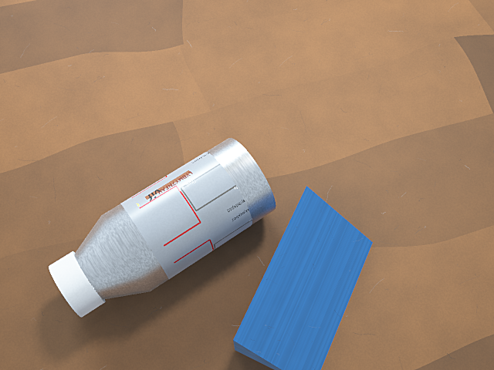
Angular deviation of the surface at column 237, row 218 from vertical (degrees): 28°
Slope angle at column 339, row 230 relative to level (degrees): 39°
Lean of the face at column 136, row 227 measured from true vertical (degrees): 88°
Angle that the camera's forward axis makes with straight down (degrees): 23°
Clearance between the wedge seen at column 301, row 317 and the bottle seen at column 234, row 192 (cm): 1.1cm
